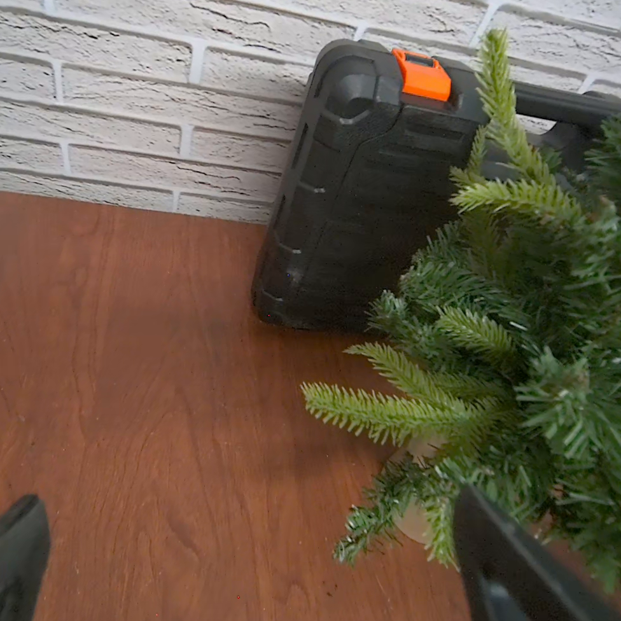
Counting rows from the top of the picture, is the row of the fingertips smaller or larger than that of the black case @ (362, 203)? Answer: larger
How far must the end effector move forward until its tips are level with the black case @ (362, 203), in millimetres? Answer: roughly 273 mm
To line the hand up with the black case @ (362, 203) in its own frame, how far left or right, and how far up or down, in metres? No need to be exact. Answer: right: 0.09 m, down: 0.03 m
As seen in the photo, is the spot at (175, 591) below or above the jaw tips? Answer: below
